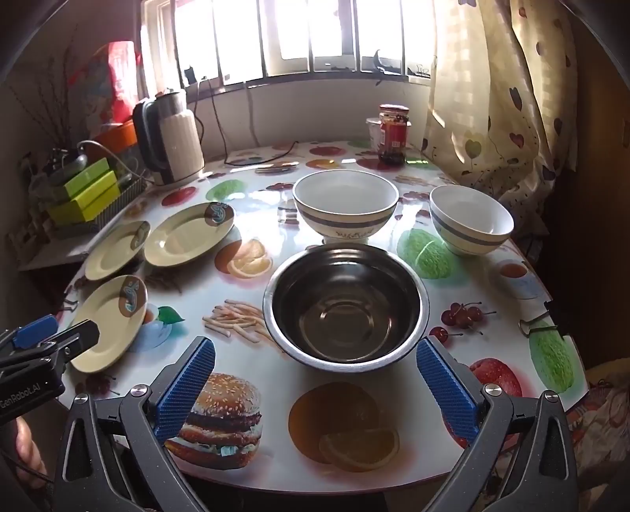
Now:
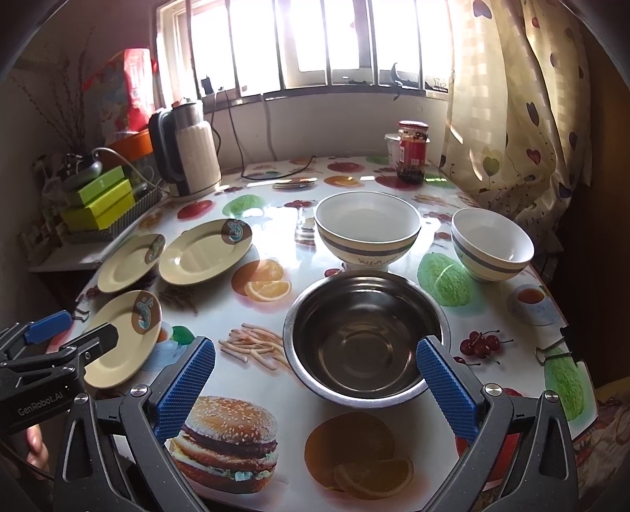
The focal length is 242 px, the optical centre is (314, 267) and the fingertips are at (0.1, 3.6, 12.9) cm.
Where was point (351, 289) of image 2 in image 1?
[329, 261]
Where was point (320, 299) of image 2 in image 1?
[299, 272]
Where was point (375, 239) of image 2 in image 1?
[352, 211]
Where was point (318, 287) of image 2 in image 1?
[297, 260]
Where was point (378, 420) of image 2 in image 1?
[361, 389]
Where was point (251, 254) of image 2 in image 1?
[233, 235]
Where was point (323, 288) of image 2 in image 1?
[302, 260]
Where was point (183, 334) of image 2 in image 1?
[168, 314]
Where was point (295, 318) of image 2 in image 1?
[274, 290]
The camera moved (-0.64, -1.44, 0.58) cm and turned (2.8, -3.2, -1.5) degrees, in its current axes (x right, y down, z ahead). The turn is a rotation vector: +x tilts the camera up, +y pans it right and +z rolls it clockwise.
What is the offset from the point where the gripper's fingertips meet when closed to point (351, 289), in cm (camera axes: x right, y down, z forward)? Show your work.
Match in image 1: (329, 261)
Lens distortion: small
Without the rotation = (329, 261) rotated by (-2.8, 3.2, 1.5) degrees = (343, 273)
Disparity in y = 273 - 289 = -16 px
Pixels from centre = 273 - 267 = 6 px
Depth = (focal length × move down - pixels from centre × move ahead) / disparity = (242 × (-1.44) - 6 × 0.58) / (-16) = (-348.48 - 3.48) / (-16) = -351.96 / (-16) = 22.0 cm
Right of the camera = (x - centre x) × depth / focal length = (351 - 314) × 22.0 / 242 = 3.4 cm
Down from the camera = (y - centre y) × depth / focal length = (289 - 267) × 22.0 / 242 = 2.0 cm
From the fingertips = (right, down, depth) - fingertips = (3.4, 2.0, 22.0) - (0.1, 3.6, 12.9) = (3.3, -1.6, 9.1) cm
Would closing now pinch that exact spot? no
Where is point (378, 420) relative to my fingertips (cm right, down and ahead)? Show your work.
Match in image 1: (361, 389)
Lens distortion: too large to triangulate
Depth by eye ≈ 15.2 cm
Right of the camera ≈ 4.8 cm
Down from the camera ≈ 11.6 cm
From the fingertips = (right, down, depth) - fingertips = (4.8, 11.6, 15.2) - (0.1, 3.6, 12.9) = (4.7, 8.0, 2.3) cm
Would closing now pinch that exact spot? no
